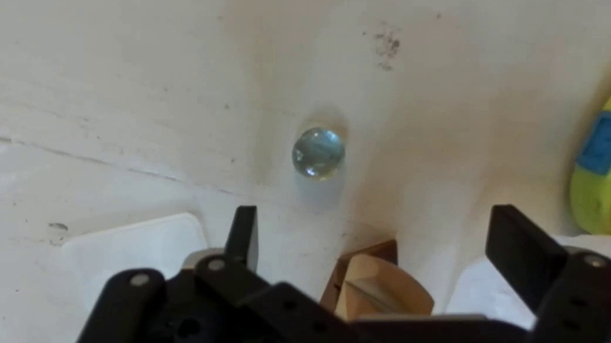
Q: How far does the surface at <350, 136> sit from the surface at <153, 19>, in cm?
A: Just about 7.9 cm.
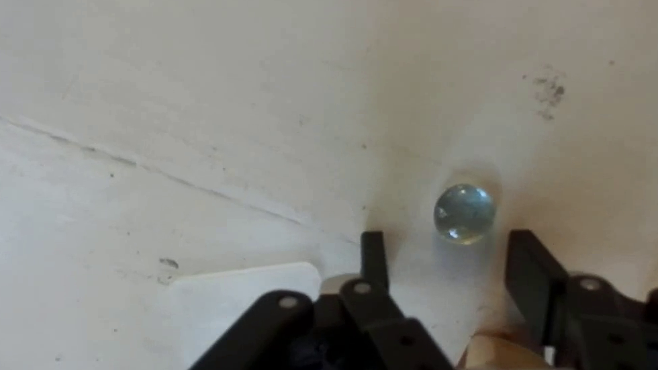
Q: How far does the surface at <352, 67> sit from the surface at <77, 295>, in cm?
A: Just about 12.5 cm.
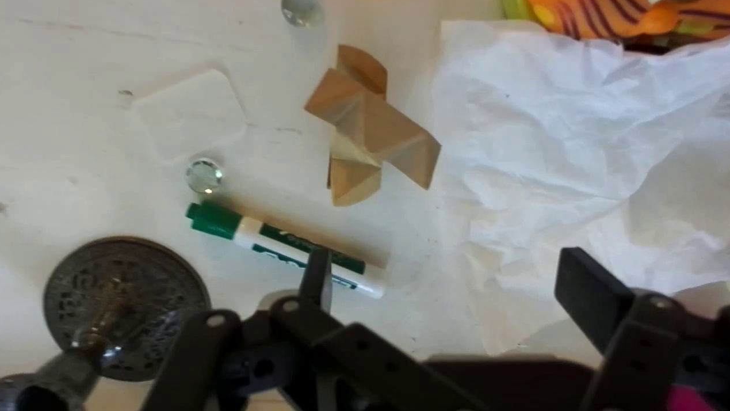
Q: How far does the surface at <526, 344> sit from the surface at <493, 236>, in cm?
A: Just about 8.3 cm.
